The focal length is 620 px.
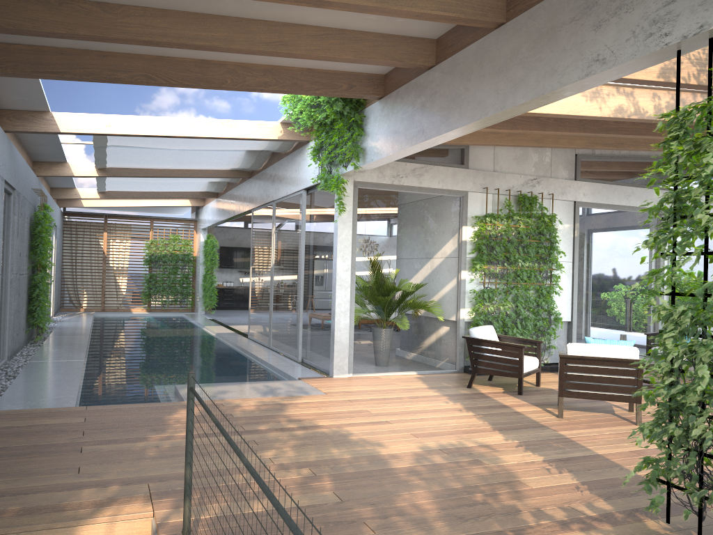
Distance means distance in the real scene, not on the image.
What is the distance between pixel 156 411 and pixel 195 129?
4405 mm

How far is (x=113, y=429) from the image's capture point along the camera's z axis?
17.3ft

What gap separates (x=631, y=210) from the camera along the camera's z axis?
10.3 meters

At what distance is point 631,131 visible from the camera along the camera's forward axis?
841cm

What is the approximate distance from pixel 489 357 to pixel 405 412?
1.79 meters

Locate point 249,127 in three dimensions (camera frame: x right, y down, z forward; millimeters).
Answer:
(-1578, -2061, 9115)

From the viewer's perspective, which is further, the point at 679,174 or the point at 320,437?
the point at 320,437

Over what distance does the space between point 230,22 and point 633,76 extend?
11.8 ft

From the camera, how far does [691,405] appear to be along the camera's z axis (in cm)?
325

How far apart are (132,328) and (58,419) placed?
9.91m

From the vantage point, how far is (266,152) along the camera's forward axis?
11.6 m

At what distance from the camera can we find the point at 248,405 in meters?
6.39

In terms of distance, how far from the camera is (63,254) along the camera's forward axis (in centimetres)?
1971

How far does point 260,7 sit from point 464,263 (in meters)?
5.06

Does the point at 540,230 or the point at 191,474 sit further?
the point at 540,230

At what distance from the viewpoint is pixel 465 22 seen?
4.88 m

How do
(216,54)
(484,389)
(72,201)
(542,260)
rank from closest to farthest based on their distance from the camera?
(216,54) < (484,389) < (542,260) < (72,201)

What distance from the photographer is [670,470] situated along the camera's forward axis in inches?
134

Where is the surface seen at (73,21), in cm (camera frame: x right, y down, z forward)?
(-218, -189, 475)

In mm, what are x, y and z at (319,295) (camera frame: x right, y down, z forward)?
(-553, 419, 9169)

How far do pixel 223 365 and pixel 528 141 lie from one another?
5672 millimetres

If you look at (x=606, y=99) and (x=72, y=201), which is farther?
(x=72, y=201)

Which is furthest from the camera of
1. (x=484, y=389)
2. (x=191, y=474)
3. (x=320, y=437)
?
(x=484, y=389)
